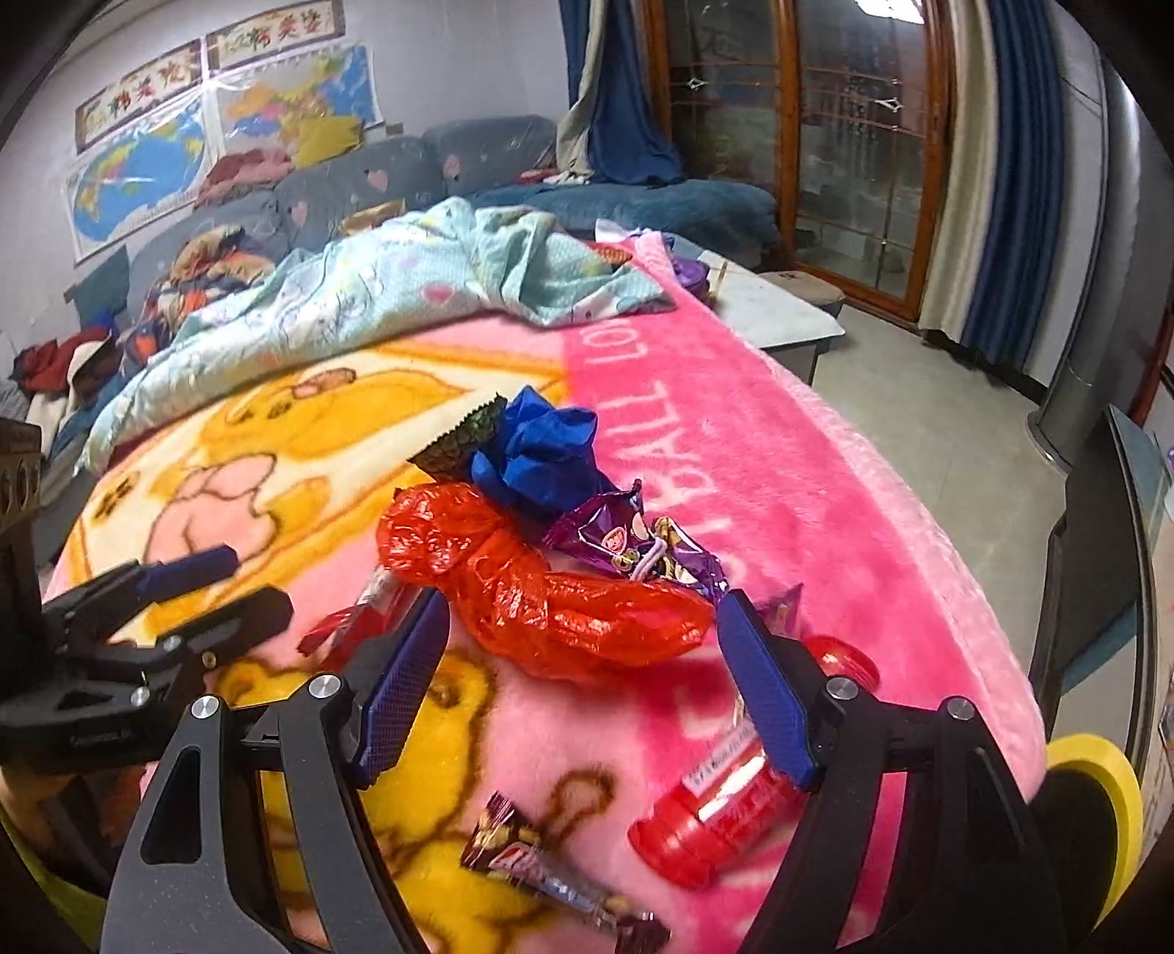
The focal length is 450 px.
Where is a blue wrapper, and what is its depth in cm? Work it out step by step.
Position in the image: (539, 456)
Edges: (495, 424), (599, 493)
Apparent span = √((599 - 495)² + (493 - 424)²) = 125 px
Physical span ≈ 5.6 cm
Distance = focal length × physical span / apparent span = 450 × 5.6 / 125 = 20.2 cm
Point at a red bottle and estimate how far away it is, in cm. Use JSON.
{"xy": [726, 800], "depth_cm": 10.5}
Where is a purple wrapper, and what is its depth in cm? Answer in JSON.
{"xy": [630, 543], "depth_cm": 18.7}
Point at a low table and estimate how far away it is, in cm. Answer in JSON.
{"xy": [771, 309], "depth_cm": 74.9}
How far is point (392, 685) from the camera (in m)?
0.080
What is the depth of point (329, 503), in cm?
25.6
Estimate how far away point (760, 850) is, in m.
0.110
